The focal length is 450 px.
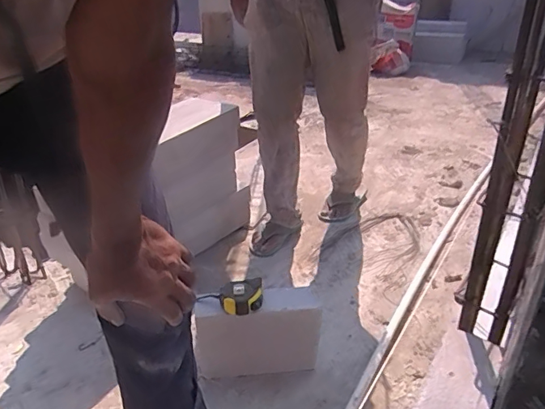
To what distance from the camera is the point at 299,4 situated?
3.956 ft

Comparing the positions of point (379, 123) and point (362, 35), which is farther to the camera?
point (379, 123)

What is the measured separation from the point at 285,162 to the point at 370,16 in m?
0.48

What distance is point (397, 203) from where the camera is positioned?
5.552 ft

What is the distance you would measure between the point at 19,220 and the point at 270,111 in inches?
32.18

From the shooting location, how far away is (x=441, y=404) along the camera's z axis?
1.669ft

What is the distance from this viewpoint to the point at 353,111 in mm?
1310

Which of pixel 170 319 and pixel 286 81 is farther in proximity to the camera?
pixel 286 81

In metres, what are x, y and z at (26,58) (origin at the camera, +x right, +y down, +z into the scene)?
(-0.251, -0.149, 0.463)

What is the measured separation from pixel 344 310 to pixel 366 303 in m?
0.07

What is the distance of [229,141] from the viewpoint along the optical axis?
1.44m

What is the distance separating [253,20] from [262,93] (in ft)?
0.68

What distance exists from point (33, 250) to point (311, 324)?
2.864 ft

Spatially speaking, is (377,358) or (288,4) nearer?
(377,358)

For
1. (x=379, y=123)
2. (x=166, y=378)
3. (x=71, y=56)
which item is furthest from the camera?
(x=379, y=123)

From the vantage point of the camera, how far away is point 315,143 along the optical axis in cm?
219.9

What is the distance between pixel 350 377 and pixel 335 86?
2.501ft

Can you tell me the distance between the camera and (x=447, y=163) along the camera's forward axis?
2004 mm

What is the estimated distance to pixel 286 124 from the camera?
1413 millimetres

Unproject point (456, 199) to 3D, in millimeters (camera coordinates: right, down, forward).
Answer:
(703, -21, 1736)

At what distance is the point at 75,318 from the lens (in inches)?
47.66

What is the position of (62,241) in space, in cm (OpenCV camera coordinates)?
(-53.3, 9.3, 115.3)

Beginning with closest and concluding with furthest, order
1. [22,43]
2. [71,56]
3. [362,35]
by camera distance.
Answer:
[71,56] < [22,43] < [362,35]
